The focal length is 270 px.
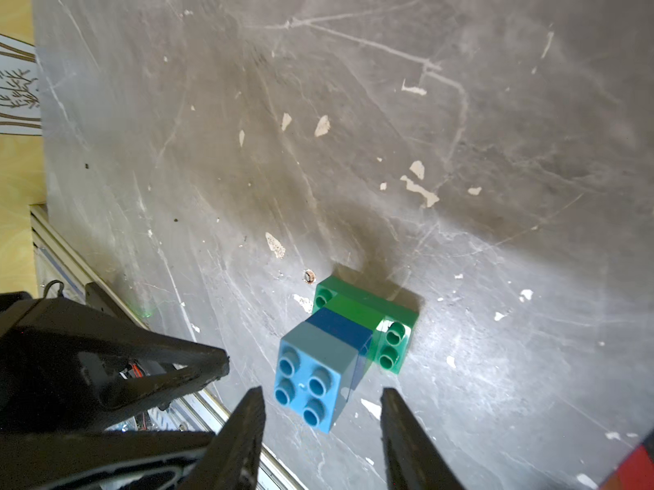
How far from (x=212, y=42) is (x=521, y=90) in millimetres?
208

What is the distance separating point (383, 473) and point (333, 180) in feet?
0.669

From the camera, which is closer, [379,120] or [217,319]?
[379,120]

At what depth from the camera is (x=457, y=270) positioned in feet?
0.517

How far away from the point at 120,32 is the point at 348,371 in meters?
0.347

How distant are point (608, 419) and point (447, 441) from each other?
3.20 inches

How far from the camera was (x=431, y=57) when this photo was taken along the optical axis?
0.474 feet

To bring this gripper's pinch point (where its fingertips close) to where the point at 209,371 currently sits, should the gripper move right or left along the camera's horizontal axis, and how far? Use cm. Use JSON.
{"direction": "left", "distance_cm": 4.9}

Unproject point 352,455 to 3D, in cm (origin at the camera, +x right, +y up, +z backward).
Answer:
(1.9, -15.4, -21.8)

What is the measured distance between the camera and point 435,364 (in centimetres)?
17.3

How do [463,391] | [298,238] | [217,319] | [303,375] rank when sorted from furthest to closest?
[217,319] → [298,238] → [463,391] → [303,375]

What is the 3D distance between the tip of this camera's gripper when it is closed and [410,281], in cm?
9.8

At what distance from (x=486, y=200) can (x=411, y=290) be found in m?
0.062

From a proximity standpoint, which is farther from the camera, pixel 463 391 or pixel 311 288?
pixel 311 288

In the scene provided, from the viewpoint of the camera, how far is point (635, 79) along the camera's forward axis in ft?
0.375

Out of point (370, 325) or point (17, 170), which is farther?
point (17, 170)

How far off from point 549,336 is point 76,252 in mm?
558

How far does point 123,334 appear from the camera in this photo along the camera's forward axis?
0.108m

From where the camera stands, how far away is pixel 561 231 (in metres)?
0.133

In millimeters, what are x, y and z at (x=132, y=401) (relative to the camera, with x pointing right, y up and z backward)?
(-86, -65, -118)

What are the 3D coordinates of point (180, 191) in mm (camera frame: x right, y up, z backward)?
(-139, 48, -258)

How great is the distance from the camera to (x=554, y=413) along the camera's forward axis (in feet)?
0.487

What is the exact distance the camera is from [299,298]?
214 millimetres

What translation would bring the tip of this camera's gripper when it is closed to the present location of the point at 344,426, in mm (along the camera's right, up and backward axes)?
(16, -82, -121)

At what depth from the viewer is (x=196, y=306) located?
0.923ft

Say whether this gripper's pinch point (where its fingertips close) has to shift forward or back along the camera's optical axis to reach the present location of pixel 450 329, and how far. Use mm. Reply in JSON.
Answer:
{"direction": "forward", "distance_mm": 70}

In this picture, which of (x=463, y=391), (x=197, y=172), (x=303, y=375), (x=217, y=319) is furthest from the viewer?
(x=217, y=319)
